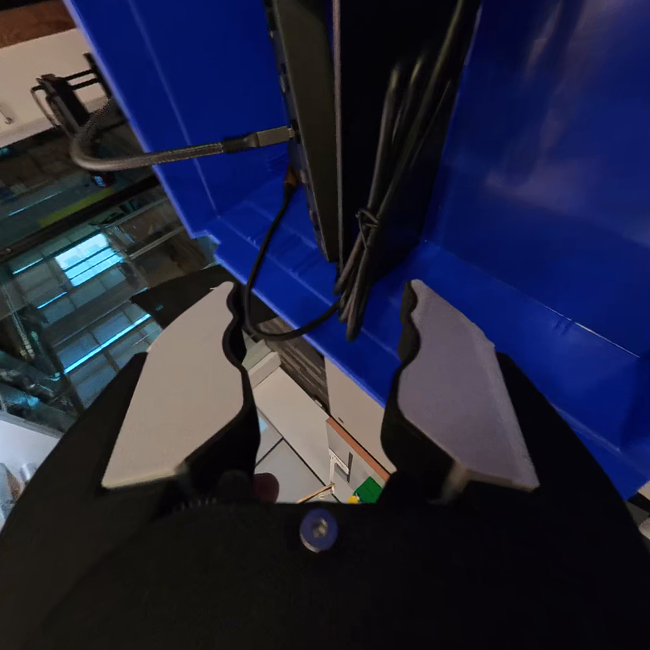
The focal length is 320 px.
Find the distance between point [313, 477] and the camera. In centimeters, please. approx. 455.3 cm
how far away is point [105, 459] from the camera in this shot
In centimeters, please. approx. 6.4 cm
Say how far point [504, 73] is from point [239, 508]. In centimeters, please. approx. 16.7 cm
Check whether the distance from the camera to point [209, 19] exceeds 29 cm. no
